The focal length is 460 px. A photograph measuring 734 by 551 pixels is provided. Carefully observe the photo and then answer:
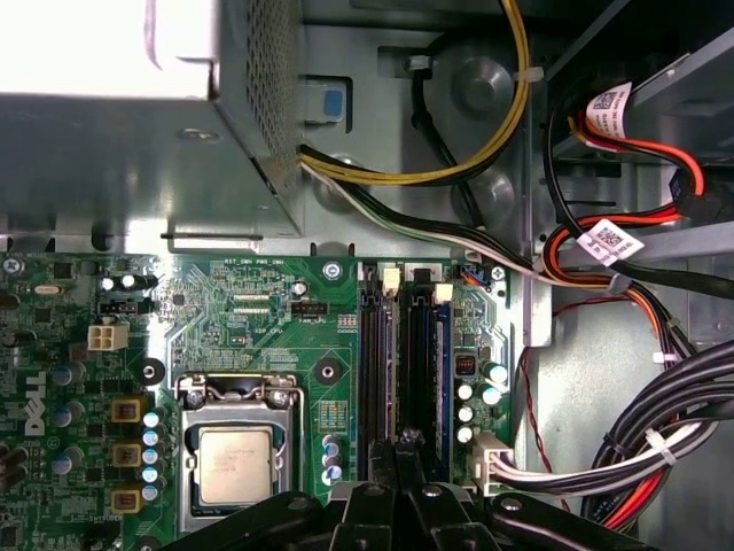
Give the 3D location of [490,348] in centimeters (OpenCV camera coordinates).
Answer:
(5.4, 3.0, 20.1)

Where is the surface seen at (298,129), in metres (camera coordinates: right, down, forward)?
(-0.027, -0.059, 0.177)

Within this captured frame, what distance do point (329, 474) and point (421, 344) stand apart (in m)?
0.07

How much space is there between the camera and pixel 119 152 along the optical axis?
0.255ft

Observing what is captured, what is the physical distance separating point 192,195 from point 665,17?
0.485ft

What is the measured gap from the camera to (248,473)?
0.19m

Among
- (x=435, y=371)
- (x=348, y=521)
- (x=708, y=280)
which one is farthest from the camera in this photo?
(x=435, y=371)

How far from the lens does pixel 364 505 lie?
0.325 ft

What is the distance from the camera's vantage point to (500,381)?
195 mm

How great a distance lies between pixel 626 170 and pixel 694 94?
78 millimetres

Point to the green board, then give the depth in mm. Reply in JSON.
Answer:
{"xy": [252, 310], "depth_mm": 195}

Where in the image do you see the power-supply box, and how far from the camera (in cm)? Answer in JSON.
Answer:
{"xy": [125, 127], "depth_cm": 6.5}

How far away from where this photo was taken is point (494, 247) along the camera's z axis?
0.20m

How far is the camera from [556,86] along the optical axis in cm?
20.2

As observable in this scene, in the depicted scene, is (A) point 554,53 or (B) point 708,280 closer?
(B) point 708,280

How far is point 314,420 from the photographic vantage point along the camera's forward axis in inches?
7.73

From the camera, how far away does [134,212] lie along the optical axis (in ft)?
0.47

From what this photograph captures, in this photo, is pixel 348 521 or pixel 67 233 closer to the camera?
pixel 348 521

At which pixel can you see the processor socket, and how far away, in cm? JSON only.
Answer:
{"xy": [235, 459], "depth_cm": 18.8}

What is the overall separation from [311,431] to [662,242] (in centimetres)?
14.9
